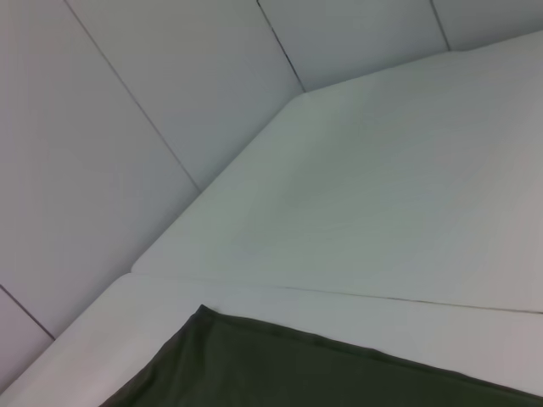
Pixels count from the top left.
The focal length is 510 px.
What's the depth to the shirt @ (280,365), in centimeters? 50.6 cm.
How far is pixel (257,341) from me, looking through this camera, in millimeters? 555 mm.
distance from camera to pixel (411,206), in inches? 24.2 in.
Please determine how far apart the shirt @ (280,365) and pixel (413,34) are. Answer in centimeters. 71.8 cm.
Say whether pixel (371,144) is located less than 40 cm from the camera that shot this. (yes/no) No.
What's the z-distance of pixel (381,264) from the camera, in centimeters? 55.3 cm.
